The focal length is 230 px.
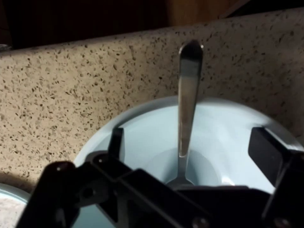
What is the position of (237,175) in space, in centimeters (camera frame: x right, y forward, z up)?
(8.1, 22.2, -5.8)

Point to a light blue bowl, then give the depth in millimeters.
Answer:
(225, 132), 199 millimeters

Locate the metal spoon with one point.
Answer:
[189, 104]

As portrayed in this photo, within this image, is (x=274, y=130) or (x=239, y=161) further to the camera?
(x=239, y=161)

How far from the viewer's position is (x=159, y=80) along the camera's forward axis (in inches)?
8.92

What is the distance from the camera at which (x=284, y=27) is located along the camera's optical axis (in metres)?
0.211

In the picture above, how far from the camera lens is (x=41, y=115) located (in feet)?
0.783

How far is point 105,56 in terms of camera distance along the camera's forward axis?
0.733ft

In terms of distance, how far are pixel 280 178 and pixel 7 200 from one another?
11.05 inches

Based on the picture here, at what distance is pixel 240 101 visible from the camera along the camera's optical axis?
0.228 meters

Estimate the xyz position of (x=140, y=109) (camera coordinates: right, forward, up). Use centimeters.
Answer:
(-0.8, 15.9, 0.3)

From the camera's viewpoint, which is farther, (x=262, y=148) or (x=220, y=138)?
(x=220, y=138)

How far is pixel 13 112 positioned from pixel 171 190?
0.218 meters

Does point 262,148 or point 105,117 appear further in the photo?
point 105,117

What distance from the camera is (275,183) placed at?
0.132 meters

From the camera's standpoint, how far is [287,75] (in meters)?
0.220

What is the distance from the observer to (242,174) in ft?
0.711

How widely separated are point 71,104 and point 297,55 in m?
0.220

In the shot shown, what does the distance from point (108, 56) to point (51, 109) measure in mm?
82
